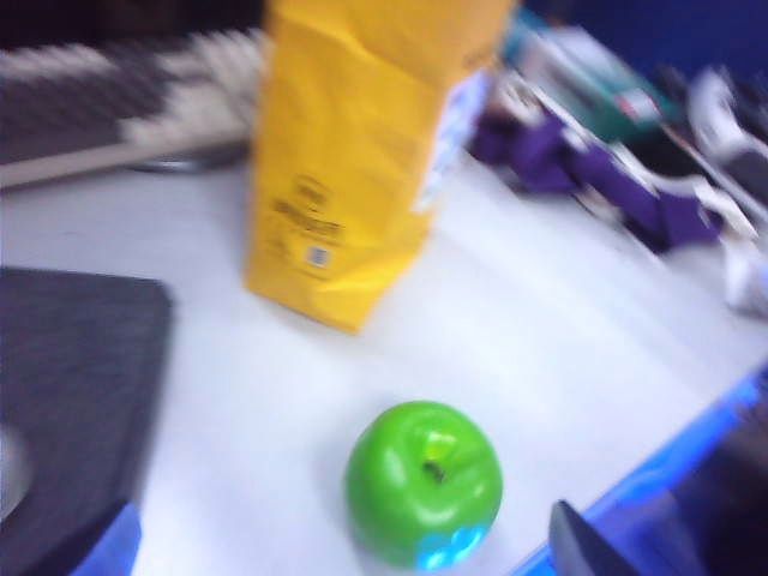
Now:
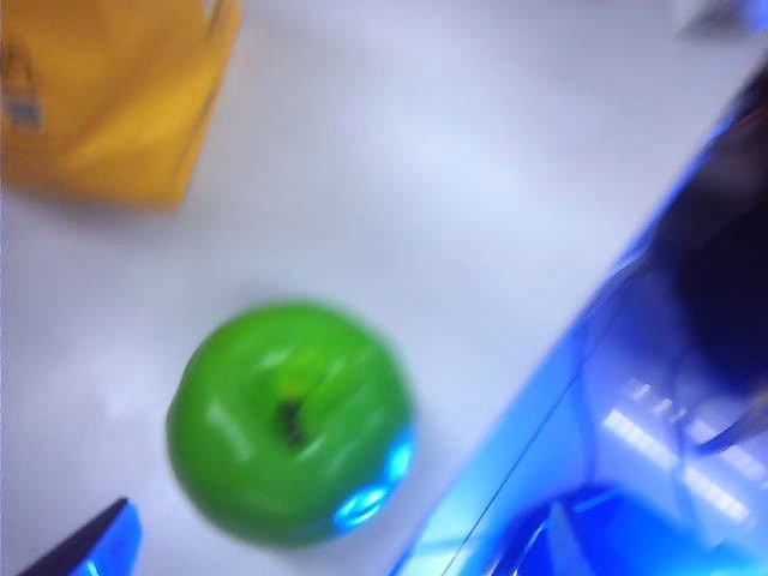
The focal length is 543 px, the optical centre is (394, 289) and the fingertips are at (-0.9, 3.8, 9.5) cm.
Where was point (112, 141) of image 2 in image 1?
[346, 283]
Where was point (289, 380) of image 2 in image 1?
[433, 448]
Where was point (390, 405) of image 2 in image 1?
[488, 483]
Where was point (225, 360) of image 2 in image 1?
[398, 424]
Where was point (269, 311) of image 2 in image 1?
[424, 404]
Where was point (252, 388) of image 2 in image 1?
[414, 444]
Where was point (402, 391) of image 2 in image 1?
[495, 480]
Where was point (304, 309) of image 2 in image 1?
[445, 409]
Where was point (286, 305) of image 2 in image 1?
[433, 404]
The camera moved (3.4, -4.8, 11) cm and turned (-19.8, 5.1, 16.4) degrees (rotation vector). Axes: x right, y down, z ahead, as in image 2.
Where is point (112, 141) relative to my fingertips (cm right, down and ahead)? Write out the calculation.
Match in image 1: (346, 283)
Lens distortion: small
Corrected for the turn = (346, 283) rotated by (19.8, -5.1, -16.4) degrees = (264, 111)
Shift in x = 264 - 112 = 152 px
Pixels from centre = 264 - 394 = -130 px
Depth = (focal length * move right - pixels from centre * move ahead) / shift = (543 * 3.4 - (-130) * 11) / 152 = (1846.2 - (-1430)) / 152 = 3276.2 / 152 = 21.6 cm
Right of the camera = (x - centre x) * depth / focal length = (112 - 394) * 21.6 / 543 = -11.2 cm
Down from the camera = (y - centre y) * depth / focal length = (141 - 289) * 21.6 / 543 = -5.9 cm
Offset = (right, down, depth) - fingertips = (-11.2, -5.9, 21.6) - (-0.9, 3.8, 9.5) = (-10.3, -9.7, 12.1) cm
Would closing now pinch that exact spot? no
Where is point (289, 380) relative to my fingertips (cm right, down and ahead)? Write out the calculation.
Match in image 1: (433, 448)
Lens distortion: small
Corrected for the turn = (433, 448) rotated by (19.8, -5.1, -16.4) degrees = (400, 248)
Shift in y = 248 - 380 = -132 px
Pixels from centre = 248 - 289 = -41 px
Depth = (focal length * move down - pixels from centre * move ahead) / shift = (543 * (-4.8) - (-41) * 11) / (-132) = (-2606.4 - (-451)) / (-132) = -2155.4 / (-132) = 16.3 cm
Right of the camera = (x - centre x) * depth / focal length = (289 - 394) * 16.3 / 543 = -3.2 cm
Down from the camera = (y - centre y) * depth / focal length = (380 - 289) * 16.3 / 543 = 2.7 cm
Offset = (right, down, depth) - fingertips = (-3.2, 2.7, 16.3) - (-0.9, 3.8, 9.5) = (-2.3, -1.1, 6.8) cm
Would closing now pinch that exact spot? no
